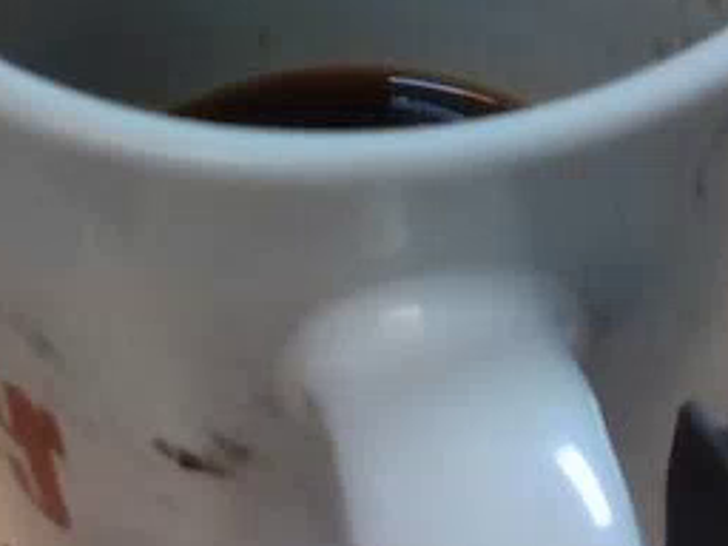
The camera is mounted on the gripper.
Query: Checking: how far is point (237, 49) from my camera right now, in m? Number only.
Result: 0.195
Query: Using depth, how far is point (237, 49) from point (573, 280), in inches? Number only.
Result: 3.5
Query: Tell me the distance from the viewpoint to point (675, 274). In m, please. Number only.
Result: 0.120
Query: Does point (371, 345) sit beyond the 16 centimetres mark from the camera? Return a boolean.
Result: false
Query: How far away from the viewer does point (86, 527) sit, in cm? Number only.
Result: 15.0
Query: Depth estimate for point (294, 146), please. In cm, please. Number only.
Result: 10.0
